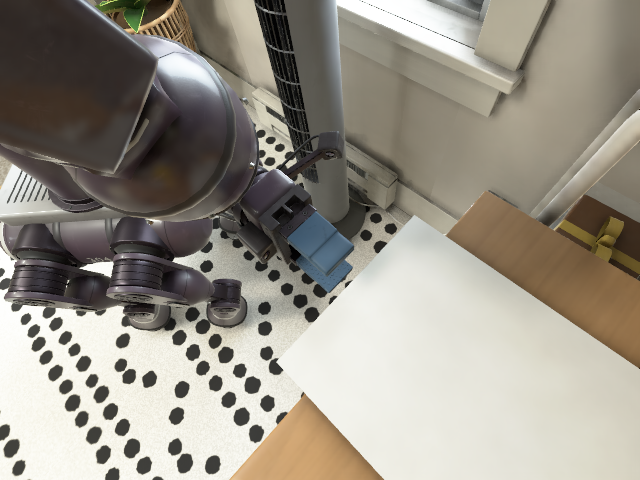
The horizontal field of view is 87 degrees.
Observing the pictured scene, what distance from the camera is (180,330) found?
1.169m

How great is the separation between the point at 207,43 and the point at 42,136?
1661 mm

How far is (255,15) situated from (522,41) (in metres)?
0.858

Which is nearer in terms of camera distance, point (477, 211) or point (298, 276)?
point (477, 211)

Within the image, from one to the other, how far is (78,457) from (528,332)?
1308mm

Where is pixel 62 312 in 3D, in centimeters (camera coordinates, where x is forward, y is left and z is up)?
(124.9, 95.1, -26.8)

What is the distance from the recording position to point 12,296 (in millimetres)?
677

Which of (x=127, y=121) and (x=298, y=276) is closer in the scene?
(x=127, y=121)

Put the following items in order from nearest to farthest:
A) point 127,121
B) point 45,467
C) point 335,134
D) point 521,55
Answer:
point 127,121 → point 335,134 → point 521,55 → point 45,467

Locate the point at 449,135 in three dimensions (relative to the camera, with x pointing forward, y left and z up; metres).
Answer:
(0.862, -0.330, 0.266)

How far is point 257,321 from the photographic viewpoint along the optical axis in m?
1.153

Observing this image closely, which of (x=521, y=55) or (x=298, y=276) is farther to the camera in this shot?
(x=298, y=276)

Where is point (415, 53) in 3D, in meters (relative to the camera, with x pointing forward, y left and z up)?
(0.742, -0.209, 0.409)

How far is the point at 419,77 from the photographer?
2.558 ft

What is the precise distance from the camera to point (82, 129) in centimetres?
14.0

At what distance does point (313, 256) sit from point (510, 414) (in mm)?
210

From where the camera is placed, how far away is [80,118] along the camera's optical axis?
13.8cm

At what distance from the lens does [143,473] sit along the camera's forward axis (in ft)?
3.252

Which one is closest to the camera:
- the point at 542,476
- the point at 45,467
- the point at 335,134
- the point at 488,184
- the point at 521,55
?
the point at 542,476

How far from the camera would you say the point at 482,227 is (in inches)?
14.44

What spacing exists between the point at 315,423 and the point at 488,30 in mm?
680

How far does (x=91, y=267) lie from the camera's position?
132.1 centimetres

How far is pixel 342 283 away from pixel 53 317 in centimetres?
106.9
